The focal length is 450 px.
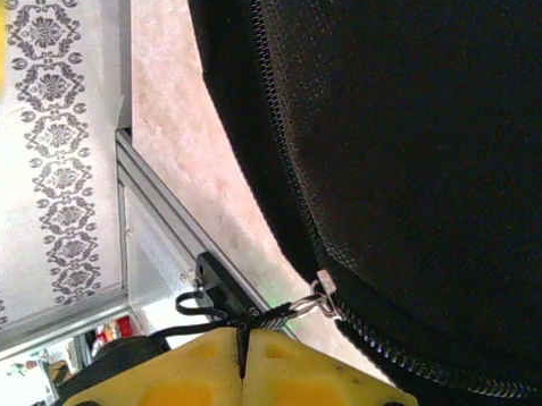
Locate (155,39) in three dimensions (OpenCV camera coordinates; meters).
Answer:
(-0.103, -0.146, 0.386)

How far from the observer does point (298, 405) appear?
0.074 m

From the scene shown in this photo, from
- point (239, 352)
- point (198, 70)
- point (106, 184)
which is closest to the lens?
point (239, 352)

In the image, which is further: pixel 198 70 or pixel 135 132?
pixel 135 132

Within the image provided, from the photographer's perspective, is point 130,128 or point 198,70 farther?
point 130,128

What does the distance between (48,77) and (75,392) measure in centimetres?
32.3

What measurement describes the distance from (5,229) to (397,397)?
22.22 inches

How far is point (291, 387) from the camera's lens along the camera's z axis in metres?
0.072

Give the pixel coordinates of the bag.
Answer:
[422,77]

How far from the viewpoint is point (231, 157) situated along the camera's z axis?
0.338 meters

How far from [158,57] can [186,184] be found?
0.119 metres

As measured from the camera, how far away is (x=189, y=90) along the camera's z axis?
36.2cm

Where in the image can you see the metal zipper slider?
(324, 298)

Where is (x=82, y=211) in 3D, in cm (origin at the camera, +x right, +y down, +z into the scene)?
(-24.8, 1.1, 57.3)

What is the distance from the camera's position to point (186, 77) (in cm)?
36.0

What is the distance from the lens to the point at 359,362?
0.284 meters

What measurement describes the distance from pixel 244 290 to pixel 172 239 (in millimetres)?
137

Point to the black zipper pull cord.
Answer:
[269, 315]

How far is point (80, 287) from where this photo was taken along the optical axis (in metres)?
0.647

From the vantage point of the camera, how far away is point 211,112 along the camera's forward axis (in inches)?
13.48
